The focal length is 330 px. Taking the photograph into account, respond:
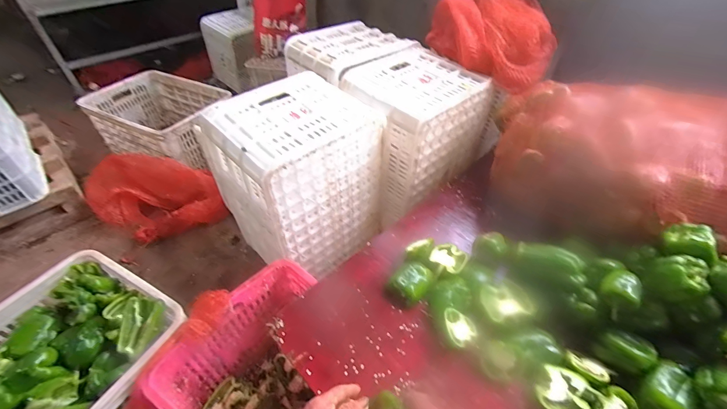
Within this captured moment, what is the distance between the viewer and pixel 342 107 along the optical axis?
2.628 ft

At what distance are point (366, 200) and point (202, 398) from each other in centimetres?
61.0

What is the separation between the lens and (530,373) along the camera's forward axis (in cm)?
57.0

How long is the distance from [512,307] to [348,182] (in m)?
0.463

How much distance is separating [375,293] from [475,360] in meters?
0.223

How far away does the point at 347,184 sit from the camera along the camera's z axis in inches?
33.68

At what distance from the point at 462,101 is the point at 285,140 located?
0.458 meters

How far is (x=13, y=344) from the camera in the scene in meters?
0.633

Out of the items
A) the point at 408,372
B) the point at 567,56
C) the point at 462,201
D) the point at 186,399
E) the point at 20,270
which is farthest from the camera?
the point at 567,56

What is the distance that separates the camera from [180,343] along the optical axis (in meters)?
0.637

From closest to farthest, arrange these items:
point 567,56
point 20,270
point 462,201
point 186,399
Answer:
point 186,399 < point 462,201 < point 20,270 < point 567,56

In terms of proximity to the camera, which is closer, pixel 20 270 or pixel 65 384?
pixel 65 384

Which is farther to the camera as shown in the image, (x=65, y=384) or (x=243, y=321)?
(x=243, y=321)

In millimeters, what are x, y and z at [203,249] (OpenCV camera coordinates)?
(-540, 152, 1126)

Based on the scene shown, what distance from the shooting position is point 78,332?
25.86 inches

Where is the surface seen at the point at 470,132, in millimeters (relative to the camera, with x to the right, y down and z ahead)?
(313, -211, 981)

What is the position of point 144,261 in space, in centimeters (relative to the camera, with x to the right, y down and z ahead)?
(-70.9, 18.4, 108.1)

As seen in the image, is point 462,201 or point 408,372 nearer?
point 408,372

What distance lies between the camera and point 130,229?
3.681 feet

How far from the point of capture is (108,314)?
0.678 meters

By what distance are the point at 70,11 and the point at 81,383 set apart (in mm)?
1723

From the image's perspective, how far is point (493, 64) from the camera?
0.865 m

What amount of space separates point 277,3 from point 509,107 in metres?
1.112
